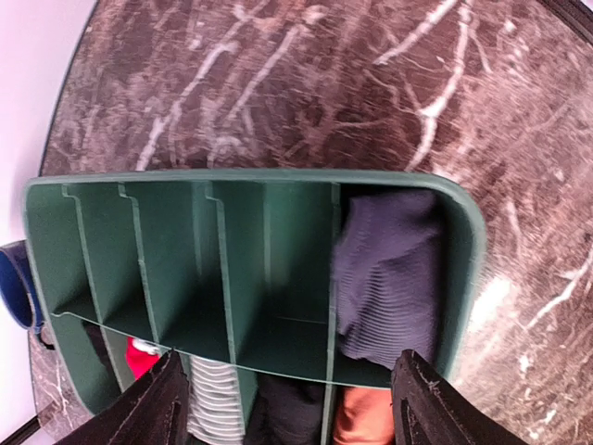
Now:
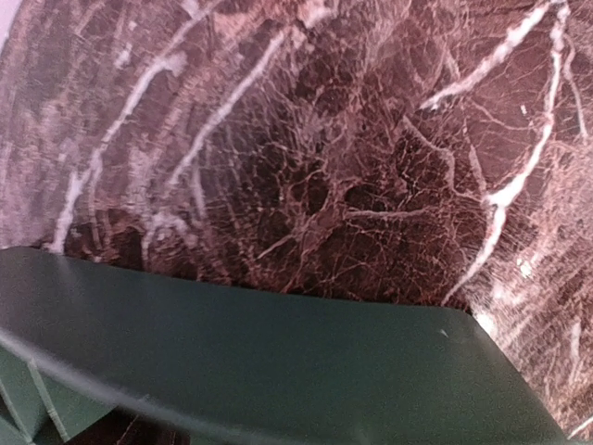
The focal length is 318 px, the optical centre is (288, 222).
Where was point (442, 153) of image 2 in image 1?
[389, 87]
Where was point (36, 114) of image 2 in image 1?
[124, 83]
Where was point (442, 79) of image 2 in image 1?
[385, 46]
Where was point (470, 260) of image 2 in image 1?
[414, 150]
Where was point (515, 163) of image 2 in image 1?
[435, 90]
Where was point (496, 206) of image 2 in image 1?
[425, 116]
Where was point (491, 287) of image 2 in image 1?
[432, 168]
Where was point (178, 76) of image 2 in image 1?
[234, 54]
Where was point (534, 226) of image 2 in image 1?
[455, 128]
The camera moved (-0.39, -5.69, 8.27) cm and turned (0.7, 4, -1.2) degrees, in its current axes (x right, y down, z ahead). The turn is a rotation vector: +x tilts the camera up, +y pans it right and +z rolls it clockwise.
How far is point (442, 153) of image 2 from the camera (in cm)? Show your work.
In image 1: (389, 87)
Lens distortion: too large to triangulate
Depth by eye ≈ 10.6 cm
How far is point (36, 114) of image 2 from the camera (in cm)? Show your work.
In image 1: (124, 83)
Lens distortion: too large to triangulate
Depth by eye ≈ 14.4 cm
